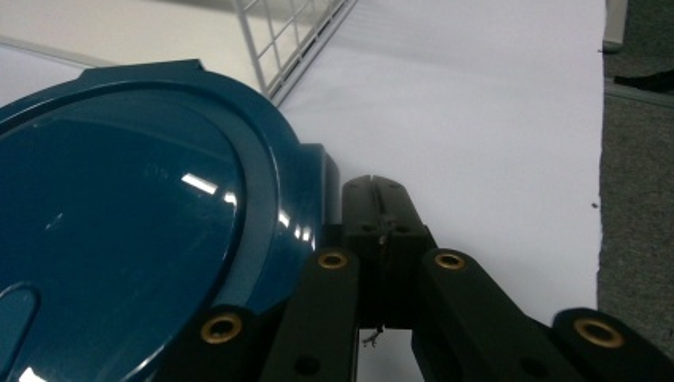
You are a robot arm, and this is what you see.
range delta the surface at column 566, row 48 minus the surface at column 255, row 335: 17.9 cm
the dark blue latching lid at column 120, row 222/the surface at column 345, row 86 closer to camera: The dark blue latching lid at column 120, row 222
the surface at column 58, row 201 depth estimate: 10.4 cm
the surface at column 48, row 144 depth value: 12.9 cm
est. distance the dark blue latching lid at column 120, row 222 to the surface at column 48, row 144: 6.5 cm
the surface at column 506, row 134 rearward offset from the surface at column 81, row 241: 9.0 cm
